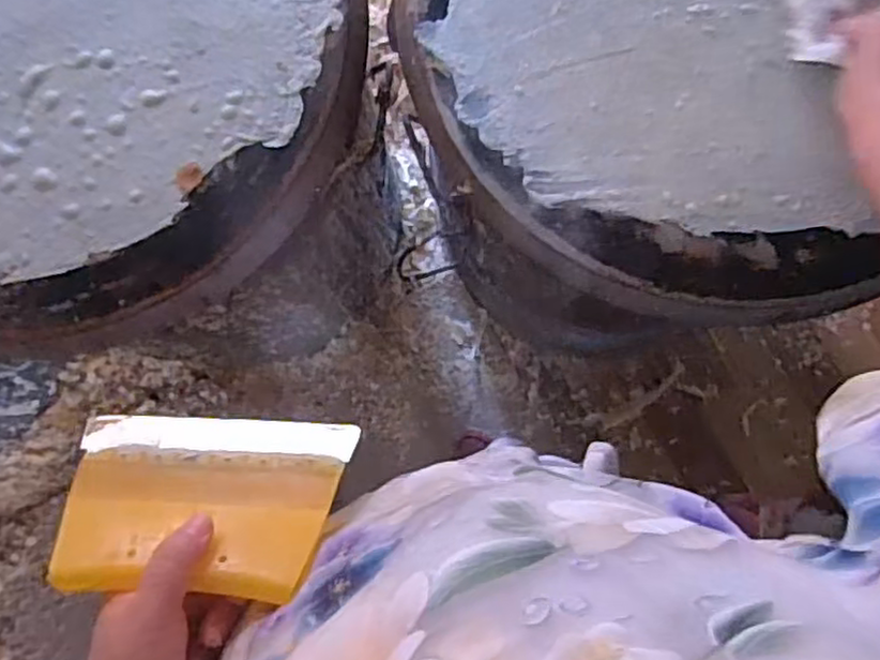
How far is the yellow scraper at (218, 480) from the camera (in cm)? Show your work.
Edge pixels: (65, 501), (329, 516)
Real span ≈ 15.1 cm
Span in the image = √((329 − 65)² + (516 − 501)²) = 264 px
Focal length ≈ 740 px
Distance from the camera = focal length × real span ÷ span in the image = 740 × 15.1 ÷ 264 = 42.3 cm
